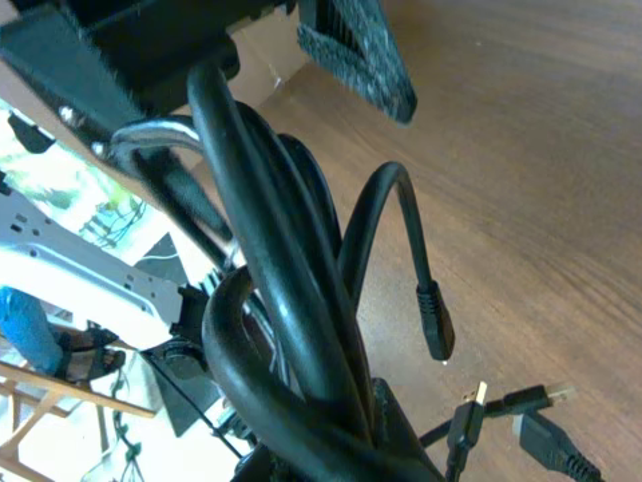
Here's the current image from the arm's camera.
Estimate the distance that separates the point at x=298, y=359 and the point at x=609, y=256.
(A) 46.5 centimetres
(B) 26.5 centimetres
(C) 15.1 centimetres
(D) 8.6 centimetres
A
Say the depth of the point at x=609, y=256.
(A) 152.8 centimetres
(B) 80.5 centimetres
(C) 42.4 centimetres
C
depth of the point at x=62, y=47
(A) 6.3 centimetres
(B) 12.9 centimetres
(C) 1.5 centimetres
(D) 3.1 centimetres
B
Which sits further from the lens, the point at x=298, y=359 or the point at x=587, y=257?
(A) the point at x=587, y=257
(B) the point at x=298, y=359
A
Estimate how far the point at x=62, y=47 lies from the point at x=190, y=54 in the physical scene.
(A) 9.5 centimetres
(B) 5.2 centimetres
(C) 17.4 centimetres
(D) 32.0 centimetres
B
From the camera, how far is the point at x=417, y=68?
(A) 130.8 centimetres
(B) 224.9 centimetres
(C) 44.3 centimetres
(D) 76.1 centimetres
D
From the camera, how far is the point at x=360, y=87?
(A) 8.0 centimetres
(B) 16.9 centimetres
B
What depth would a depth sensor at the camera report for the point at x=190, y=54?
(A) 37.7 centimetres
(B) 180.6 centimetres
(C) 82.5 centimetres
(D) 17.2 centimetres
D
